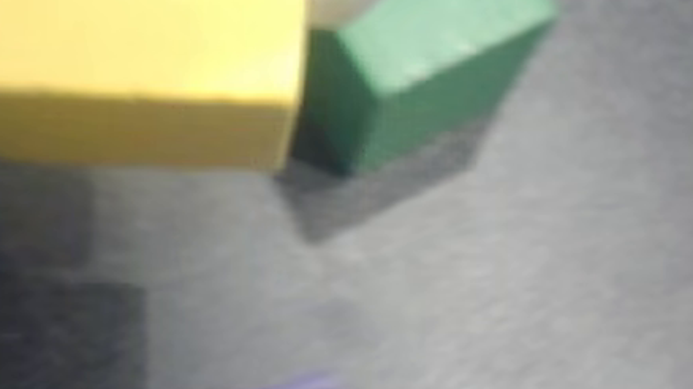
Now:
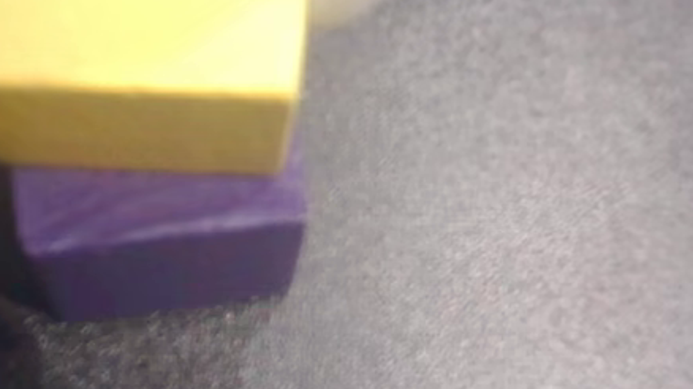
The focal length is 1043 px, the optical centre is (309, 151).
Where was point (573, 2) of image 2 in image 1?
[573, 285]
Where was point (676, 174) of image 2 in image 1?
out of view
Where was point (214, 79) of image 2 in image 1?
moved
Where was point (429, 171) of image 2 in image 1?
out of view
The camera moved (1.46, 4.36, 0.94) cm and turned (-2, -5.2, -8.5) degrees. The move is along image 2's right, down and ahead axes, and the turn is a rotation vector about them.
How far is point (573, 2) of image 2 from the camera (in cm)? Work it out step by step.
Match in image 1: (573, 285)
Lens distortion: small
Corrected for the turn = (573, 285) rotated by (2, 5.2, 8.5) degrees = (654, 297)
Disparity in y = 297 − 2 = 295 px
Pixels from centre = 297 − 151 = 146 px
Depth = (focal length × move down − pixels from centre × move ahead) ÷ disparity = (1043 × 4.36 − 146 × 0.94) ÷ 295 = (4547.48 − 137.24) ÷ 295 = 4410.24 ÷ 295 = 14.9 cm
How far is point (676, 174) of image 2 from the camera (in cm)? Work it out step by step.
Match in image 1: out of view, so can't triangulate
Depth by eye ≈ 13.8 cm
